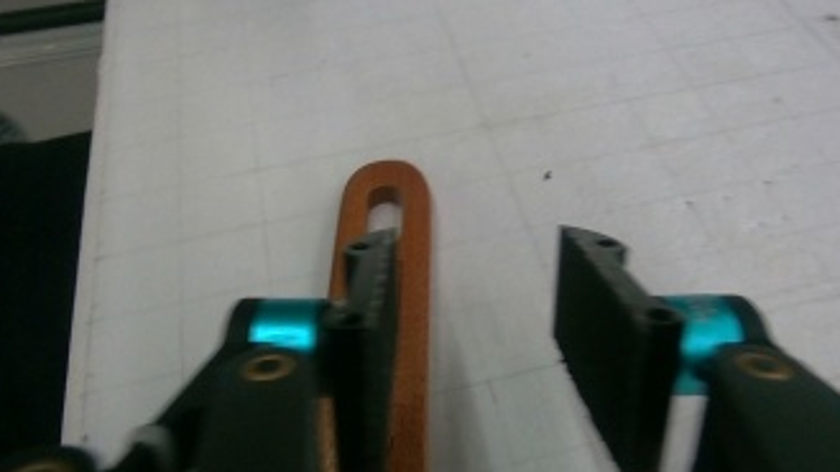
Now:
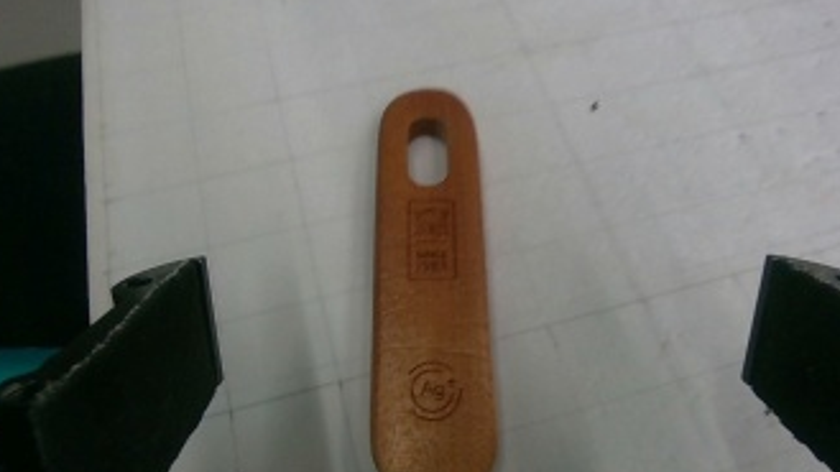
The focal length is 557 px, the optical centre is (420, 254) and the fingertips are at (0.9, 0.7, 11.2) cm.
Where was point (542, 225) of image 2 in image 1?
[490, 286]
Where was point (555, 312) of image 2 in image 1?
[496, 368]
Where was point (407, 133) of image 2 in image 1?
[366, 200]
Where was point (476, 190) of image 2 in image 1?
[424, 251]
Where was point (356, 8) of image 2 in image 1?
[335, 89]
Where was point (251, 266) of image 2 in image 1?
[217, 319]
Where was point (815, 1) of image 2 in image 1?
[765, 79]
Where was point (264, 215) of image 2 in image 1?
[234, 273]
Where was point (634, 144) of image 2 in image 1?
[583, 210]
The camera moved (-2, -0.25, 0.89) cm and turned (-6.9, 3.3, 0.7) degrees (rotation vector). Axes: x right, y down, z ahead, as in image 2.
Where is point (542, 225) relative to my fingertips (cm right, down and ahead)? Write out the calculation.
In image 1: (490, 286)
Lens distortion: small
Corrected for the turn = (490, 286) rotated by (6.9, -3.3, -0.7) degrees = (458, 218)
Disparity in x = 458 - 542 = -84 px
Pixels from centre = 458 - 420 = 38 px
Depth = (focal length * move right - pixels from centre * move ahead) / disparity = (557 * (-2) - 38 * 0.89) / (-84) = (-1114 - 33.82) / (-84) = -1147.82 / (-84) = 13.7 cm
Right of the camera = (x - centre x) * depth / focal length = (542 - 420) * 13.7 / 557 = 3.0 cm
Down from the camera = (y - centre y) * depth / focal length = (225 - 254) * 13.7 / 557 = -0.7 cm
From the fingertips = (right, down, depth) - fingertips = (3.0, -0.7, 13.7) - (0.9, 0.7, 11.2) = (2.1, -1.4, 2.5) cm
Between the fingers? no
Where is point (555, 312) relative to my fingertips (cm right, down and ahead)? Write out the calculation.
In image 1: (496, 368)
Lens distortion: small
Corrected for the turn = (496, 368) rotated by (6.9, -3.3, -0.7) degrees = (463, 298)
Disparity in x = 463 - 555 = -92 px
Pixels from centre = 463 - 420 = 43 px
Depth = (focal length * move right - pixels from centre * move ahead) / disparity = (557 * (-2) - 43 * 0.89) / (-92) = (-1114 - 38.27) / (-92) = -1152.27 / (-92) = 12.5 cm
Right of the camera = (x - centre x) * depth / focal length = (555 - 420) * 12.5 / 557 = 3.0 cm
Down from the camera = (y - centre y) * depth / focal length = (312 - 254) * 12.5 / 557 = 1.3 cm
From the fingertips = (right, down, depth) - fingertips = (3.0, 1.3, 12.5) - (0.9, 0.7, 11.2) = (2.1, 0.6, 1.3) cm
Between the fingers? maybe
